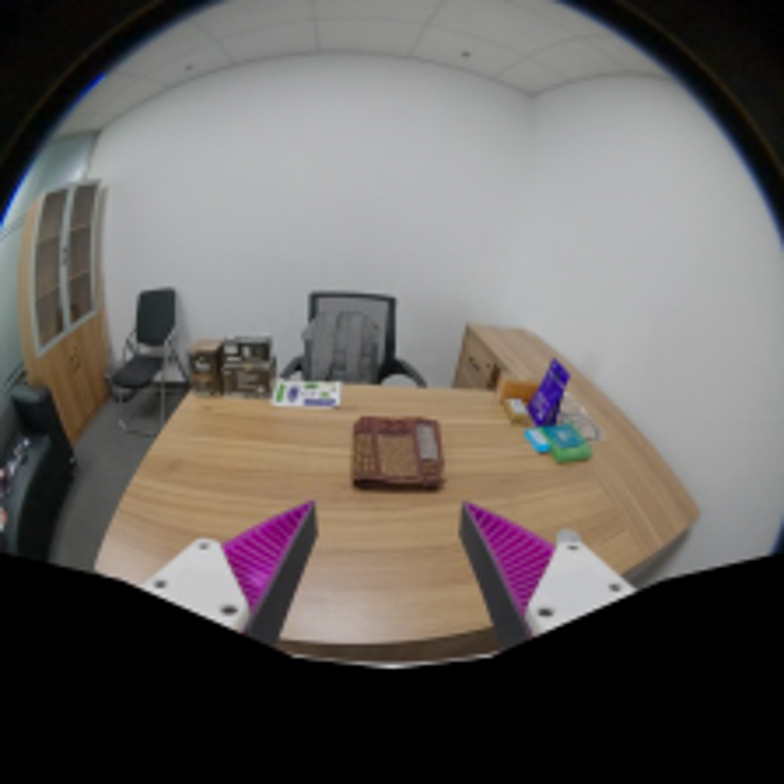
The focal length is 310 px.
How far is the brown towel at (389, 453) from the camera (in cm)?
66.6
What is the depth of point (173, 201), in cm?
129.1
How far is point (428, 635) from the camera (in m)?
0.334
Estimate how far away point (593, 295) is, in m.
1.219
